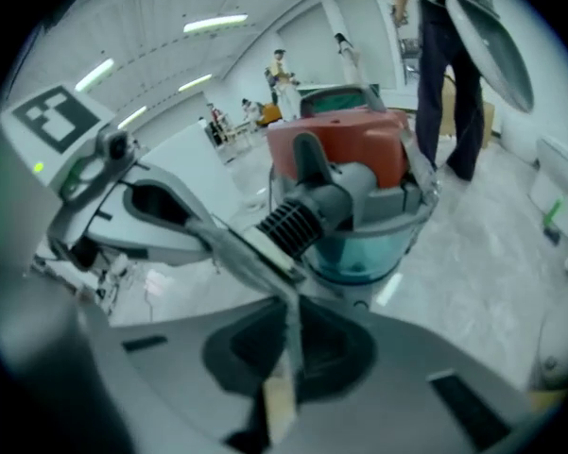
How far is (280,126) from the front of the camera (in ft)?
0.52

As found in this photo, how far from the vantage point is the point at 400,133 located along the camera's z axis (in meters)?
0.11

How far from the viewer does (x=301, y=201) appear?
0.12 metres

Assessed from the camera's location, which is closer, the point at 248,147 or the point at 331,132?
the point at 331,132

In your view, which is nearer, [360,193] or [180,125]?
[360,193]

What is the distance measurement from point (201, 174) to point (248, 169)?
867mm

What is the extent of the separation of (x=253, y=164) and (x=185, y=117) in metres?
6.12

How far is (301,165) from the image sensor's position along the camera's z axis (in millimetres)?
123

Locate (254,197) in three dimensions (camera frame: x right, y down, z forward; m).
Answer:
(-0.207, -0.206, 0.985)

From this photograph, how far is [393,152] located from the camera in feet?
0.37

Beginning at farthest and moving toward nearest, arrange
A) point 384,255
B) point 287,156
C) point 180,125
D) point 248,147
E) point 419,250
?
point 180,125
point 248,147
point 419,250
point 384,255
point 287,156

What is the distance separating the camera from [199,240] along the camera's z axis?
0.11 metres

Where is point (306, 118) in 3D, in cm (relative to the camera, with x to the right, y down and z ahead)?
(3.4, -17.2, 19.1)

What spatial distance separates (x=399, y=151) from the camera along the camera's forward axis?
0.11 metres

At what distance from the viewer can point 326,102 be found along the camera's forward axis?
1.51 m

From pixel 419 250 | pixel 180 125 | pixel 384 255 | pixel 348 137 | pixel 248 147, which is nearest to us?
pixel 348 137

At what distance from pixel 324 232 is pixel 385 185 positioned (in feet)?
0.30

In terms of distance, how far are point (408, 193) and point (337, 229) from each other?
95 mm

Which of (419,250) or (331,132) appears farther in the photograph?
(419,250)

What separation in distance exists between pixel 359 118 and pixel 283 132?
8.7 cm

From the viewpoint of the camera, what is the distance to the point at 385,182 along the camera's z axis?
0.13 meters

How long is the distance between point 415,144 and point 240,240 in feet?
0.74

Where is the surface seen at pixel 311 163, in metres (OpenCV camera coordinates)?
(0.024, -0.058, 0.121)
